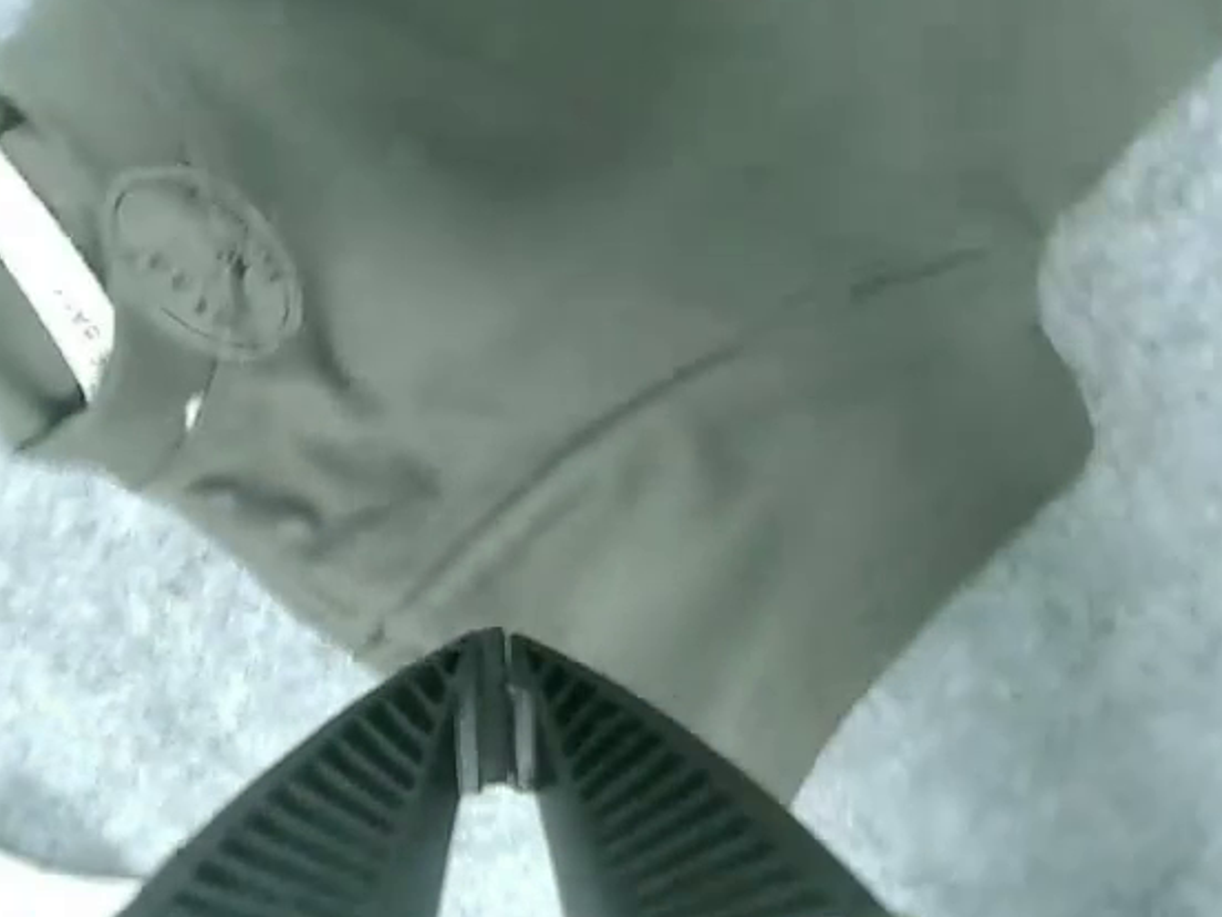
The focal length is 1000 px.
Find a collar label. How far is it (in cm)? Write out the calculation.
Position in the image: (25, 242)
Edges: (5, 268), (63, 230)
Size in pixels = √((63 - 5)² + (268 - 230)²) = 69 px
Real size ≈ 1.2 cm
Distance = focal length × real size / size in pixels = 1000 × 1.2 / 69 = 17.4 cm
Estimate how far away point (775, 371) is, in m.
0.20
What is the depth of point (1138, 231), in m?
0.18
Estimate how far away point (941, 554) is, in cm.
20.6
